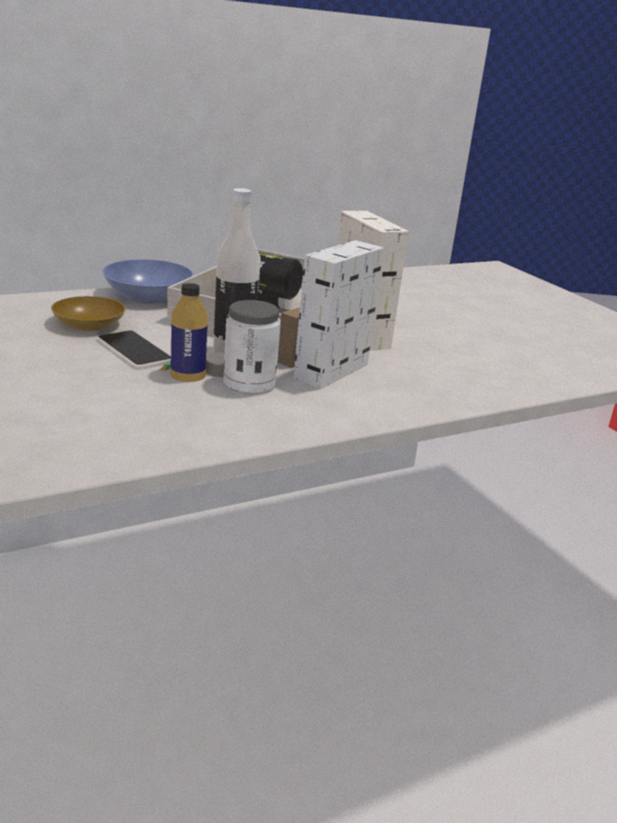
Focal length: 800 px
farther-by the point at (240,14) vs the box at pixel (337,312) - 1.7 feet
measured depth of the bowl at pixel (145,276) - 5.9 feet
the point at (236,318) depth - 4.2 feet
